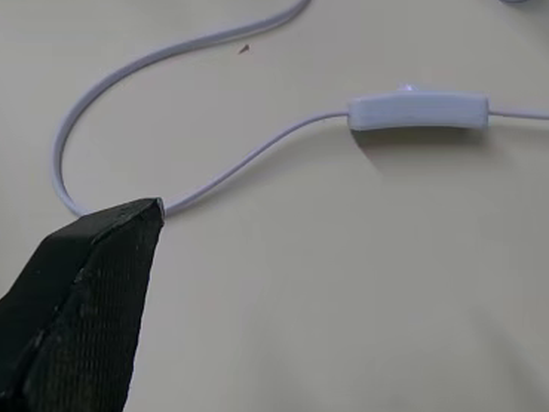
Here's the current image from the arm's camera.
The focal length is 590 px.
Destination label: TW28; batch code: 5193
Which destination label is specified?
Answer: The specified destination label is TW28.
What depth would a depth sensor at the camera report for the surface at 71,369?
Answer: 68 mm
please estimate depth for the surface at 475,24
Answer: 280 mm
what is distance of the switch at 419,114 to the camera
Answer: 233 mm
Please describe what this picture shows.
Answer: The picture shows a white cable with an elongated white inline piece lying on a plain pale surface, with a dark gripper finger visible at the lower left.
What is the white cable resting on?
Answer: The white cable is resting on a plain, pale surface.
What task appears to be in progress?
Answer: Possibly handling or routing a cable.
